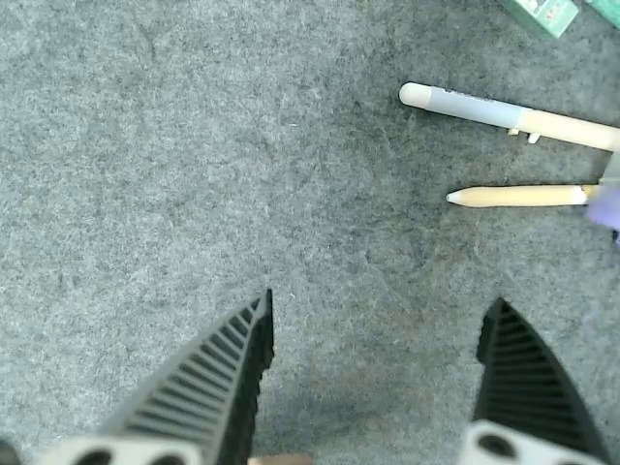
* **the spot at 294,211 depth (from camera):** 22.8 cm.
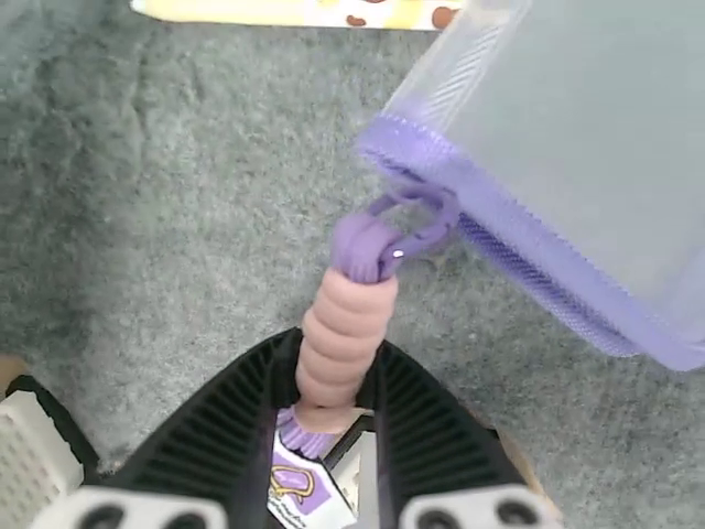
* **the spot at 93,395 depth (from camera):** 26.4 cm.
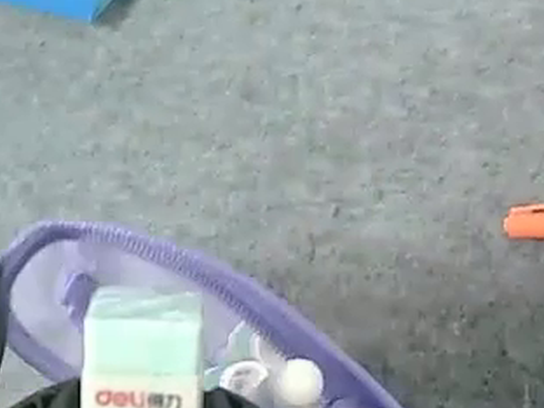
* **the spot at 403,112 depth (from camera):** 42.9 cm.
